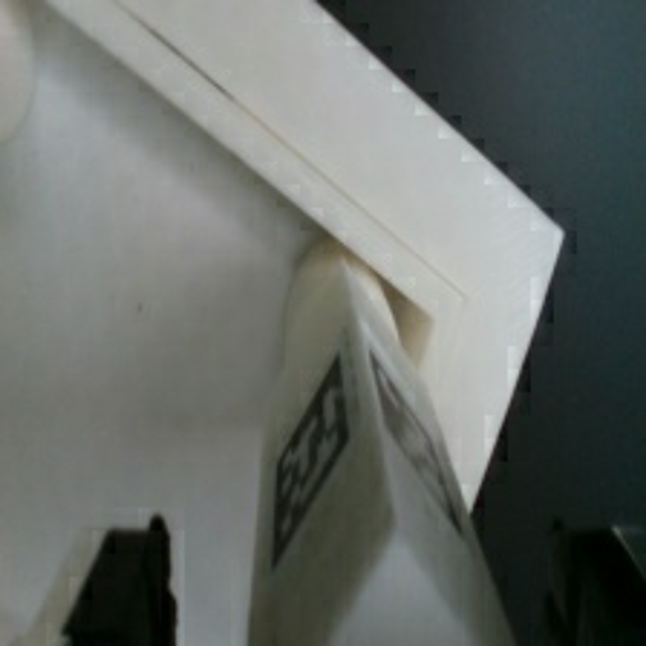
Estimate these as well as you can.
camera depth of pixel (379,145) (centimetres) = 11.6
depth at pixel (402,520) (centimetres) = 6.0
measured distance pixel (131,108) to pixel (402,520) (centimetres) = 11.3
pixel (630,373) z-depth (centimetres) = 16.3
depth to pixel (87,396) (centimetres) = 14.8
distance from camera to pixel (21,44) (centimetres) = 12.7
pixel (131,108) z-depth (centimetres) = 13.5
